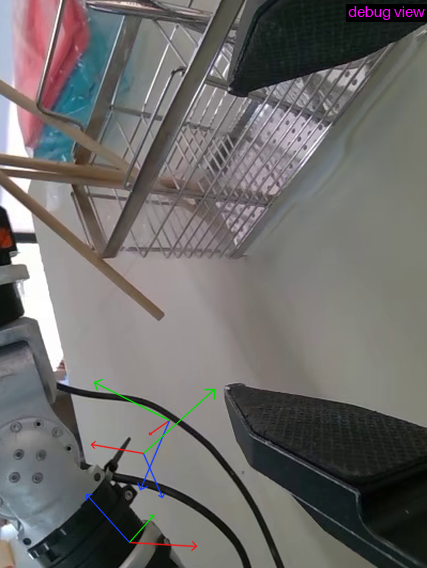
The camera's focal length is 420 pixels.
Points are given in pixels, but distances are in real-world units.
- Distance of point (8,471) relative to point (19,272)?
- 11.3 centimeters
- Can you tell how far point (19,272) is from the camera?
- 25.1 centimeters
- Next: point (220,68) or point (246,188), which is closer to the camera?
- Point (220,68)
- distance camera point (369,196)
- 28.7 centimeters
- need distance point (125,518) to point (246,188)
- 24.2 centimeters
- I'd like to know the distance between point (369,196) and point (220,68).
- 13.0 centimeters
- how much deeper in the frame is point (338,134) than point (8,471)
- 8.4 centimeters
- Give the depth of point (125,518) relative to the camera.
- 24.1 centimeters
